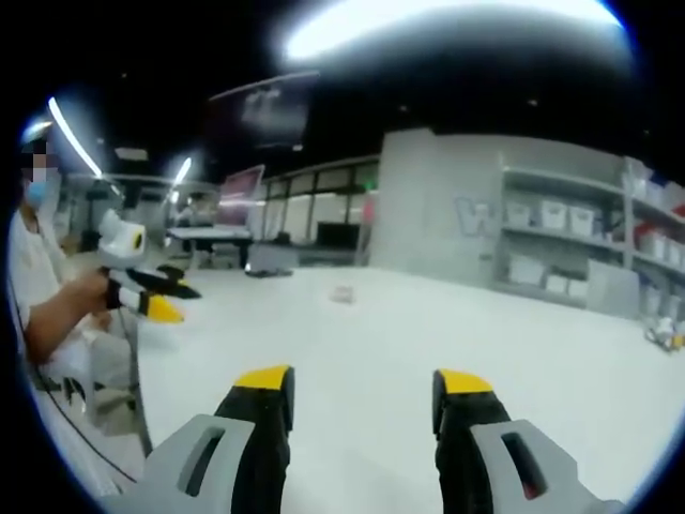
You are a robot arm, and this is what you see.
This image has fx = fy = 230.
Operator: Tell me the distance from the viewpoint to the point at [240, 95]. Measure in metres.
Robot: 0.654 m.
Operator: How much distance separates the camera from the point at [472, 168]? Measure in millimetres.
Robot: 2451 mm.
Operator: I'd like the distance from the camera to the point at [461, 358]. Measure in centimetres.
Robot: 29.1 cm.
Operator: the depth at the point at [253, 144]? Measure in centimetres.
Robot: 67.1 cm.
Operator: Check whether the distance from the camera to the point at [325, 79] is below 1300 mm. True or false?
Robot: False.
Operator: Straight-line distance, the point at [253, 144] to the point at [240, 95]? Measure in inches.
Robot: 11.7 in.
